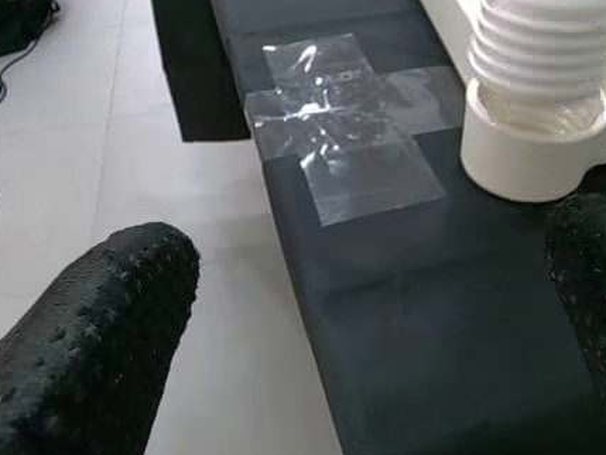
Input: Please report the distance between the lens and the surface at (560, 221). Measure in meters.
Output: 0.094 m
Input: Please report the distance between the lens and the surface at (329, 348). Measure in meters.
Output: 0.208 m
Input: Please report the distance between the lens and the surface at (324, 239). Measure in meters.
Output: 0.235 m
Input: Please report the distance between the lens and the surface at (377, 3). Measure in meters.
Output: 0.369 m
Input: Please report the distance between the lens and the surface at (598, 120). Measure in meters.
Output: 0.221 m
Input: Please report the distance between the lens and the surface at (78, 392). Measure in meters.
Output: 0.065 m
